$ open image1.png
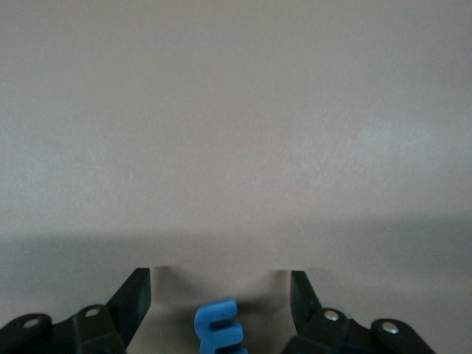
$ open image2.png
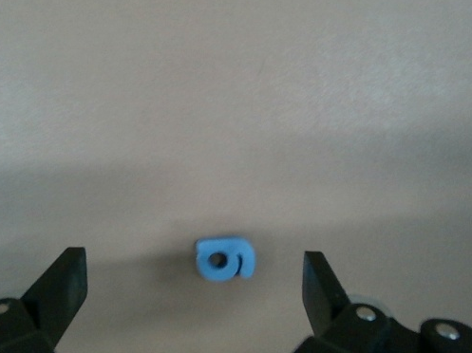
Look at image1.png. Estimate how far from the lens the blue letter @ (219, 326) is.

Approx. 14.5cm.

